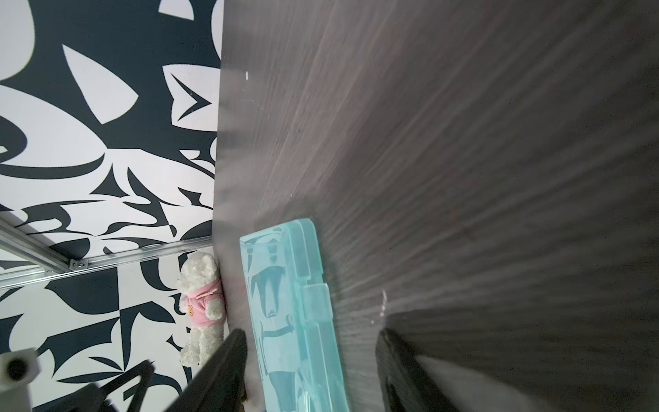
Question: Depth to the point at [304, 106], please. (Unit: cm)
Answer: Approximately 13 cm.

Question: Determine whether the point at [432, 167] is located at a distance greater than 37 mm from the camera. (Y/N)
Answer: Y

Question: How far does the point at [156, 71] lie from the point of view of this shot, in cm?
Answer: That's 32 cm.

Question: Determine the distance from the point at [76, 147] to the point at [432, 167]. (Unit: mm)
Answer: ~546 mm

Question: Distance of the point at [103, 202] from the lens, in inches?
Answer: About 21 in.

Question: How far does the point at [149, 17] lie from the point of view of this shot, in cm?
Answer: It's roughly 27 cm from the lens.

